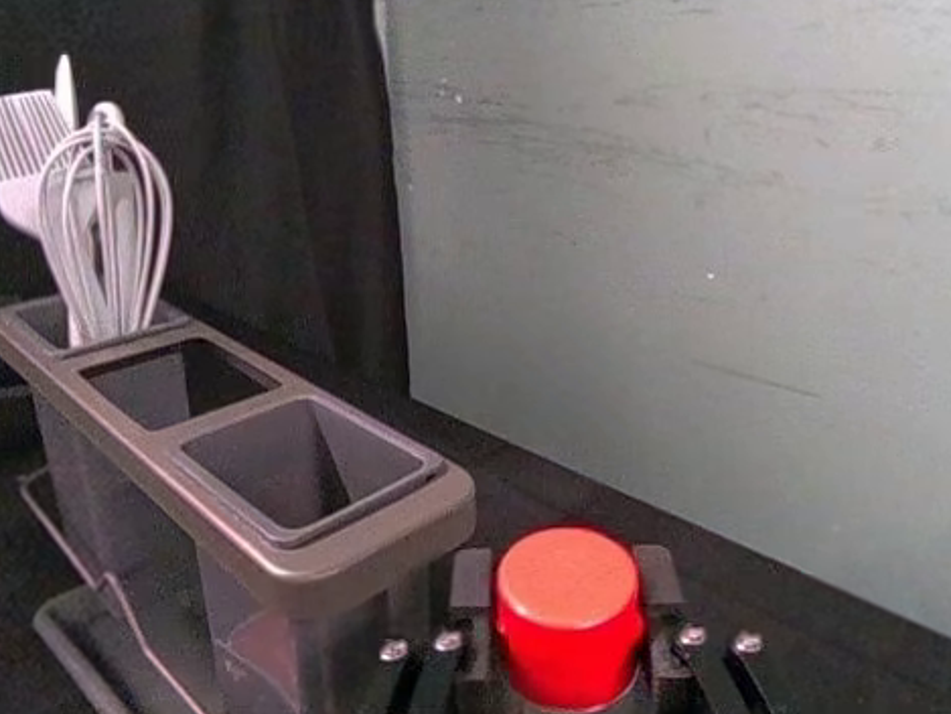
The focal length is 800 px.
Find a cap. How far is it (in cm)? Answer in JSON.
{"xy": [570, 621], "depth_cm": 13.2}
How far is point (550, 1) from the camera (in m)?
0.783
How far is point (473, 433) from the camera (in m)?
0.556
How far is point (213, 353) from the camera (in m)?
0.296
